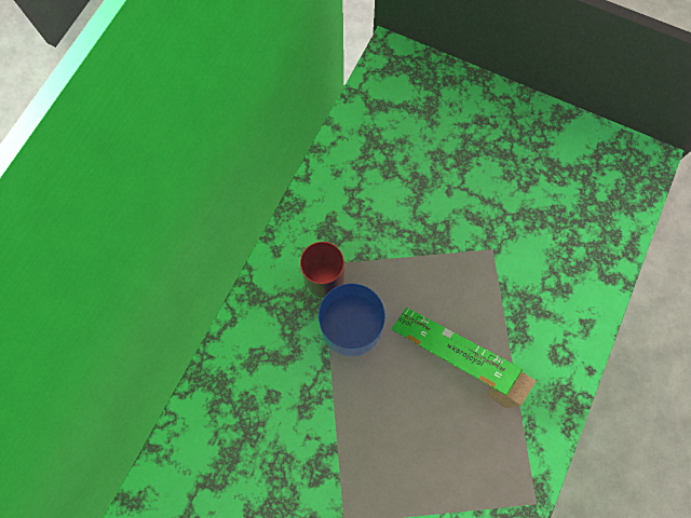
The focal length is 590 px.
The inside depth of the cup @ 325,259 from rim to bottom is 10.9 cm.
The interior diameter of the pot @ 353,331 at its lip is 10.9 cm.
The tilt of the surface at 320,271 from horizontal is 0°.
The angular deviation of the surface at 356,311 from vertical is 90°.
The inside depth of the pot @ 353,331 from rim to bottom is 8.4 cm.
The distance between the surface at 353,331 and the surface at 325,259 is 14.2 cm.
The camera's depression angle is 74°.
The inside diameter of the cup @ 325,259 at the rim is 7.0 cm.
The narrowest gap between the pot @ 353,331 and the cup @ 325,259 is 0.7 cm.
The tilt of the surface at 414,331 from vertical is 63°.
